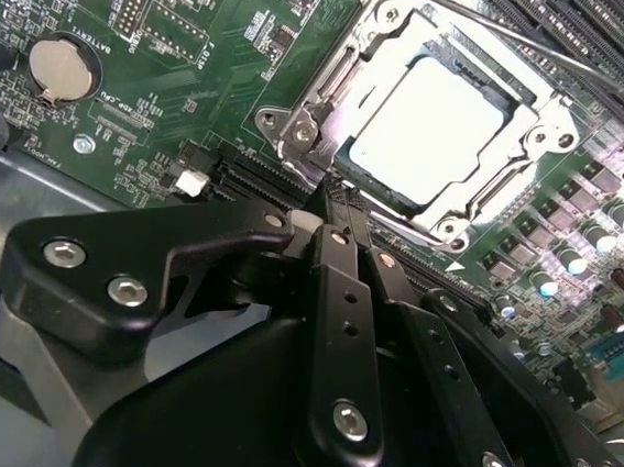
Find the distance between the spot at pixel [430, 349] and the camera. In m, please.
0.087
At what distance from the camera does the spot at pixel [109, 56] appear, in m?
0.144
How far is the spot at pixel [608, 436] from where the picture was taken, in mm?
207
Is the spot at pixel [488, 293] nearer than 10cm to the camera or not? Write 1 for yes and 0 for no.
0
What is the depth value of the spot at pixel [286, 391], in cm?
7.1
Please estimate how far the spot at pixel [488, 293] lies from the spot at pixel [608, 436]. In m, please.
0.091
